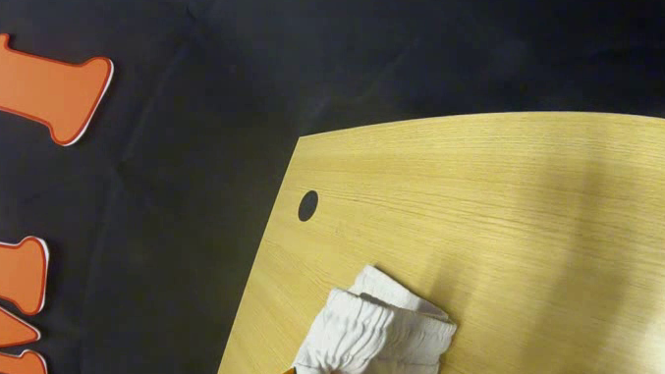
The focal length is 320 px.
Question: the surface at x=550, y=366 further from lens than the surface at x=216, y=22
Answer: No

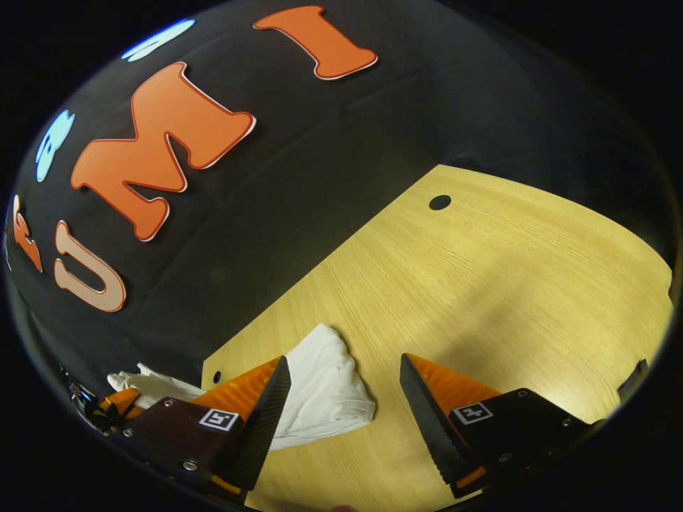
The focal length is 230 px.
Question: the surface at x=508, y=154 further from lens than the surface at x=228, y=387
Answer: Yes

